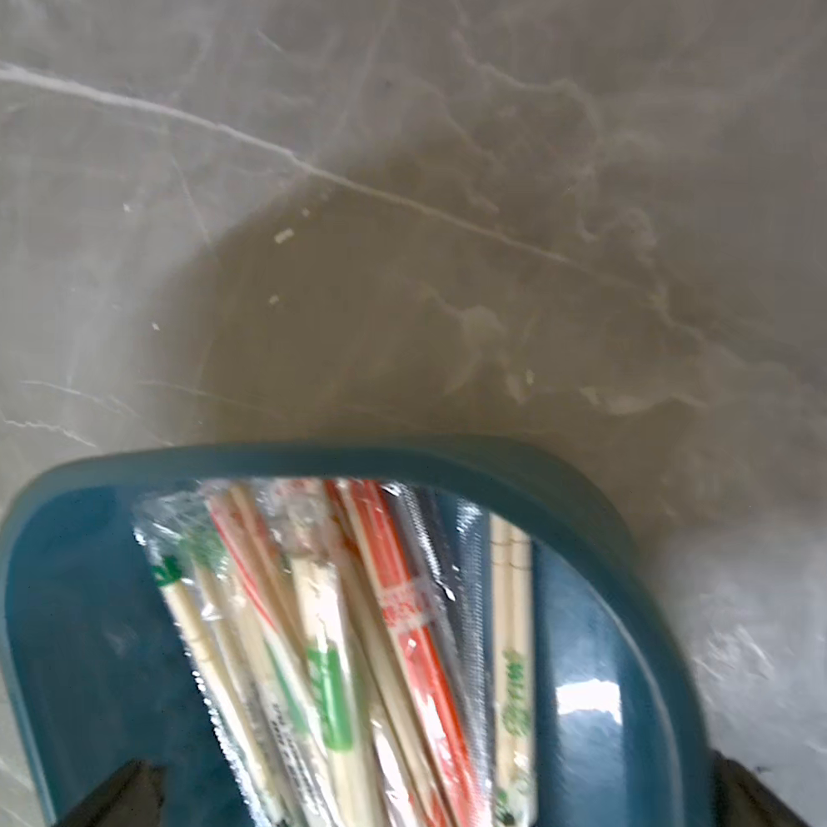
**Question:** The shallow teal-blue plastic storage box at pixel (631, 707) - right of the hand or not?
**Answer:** yep

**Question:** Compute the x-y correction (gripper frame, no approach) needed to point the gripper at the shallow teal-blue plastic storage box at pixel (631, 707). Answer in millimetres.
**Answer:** 54 to the right, 23 down

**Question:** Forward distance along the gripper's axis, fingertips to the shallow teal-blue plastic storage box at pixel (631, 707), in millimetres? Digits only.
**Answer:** 37

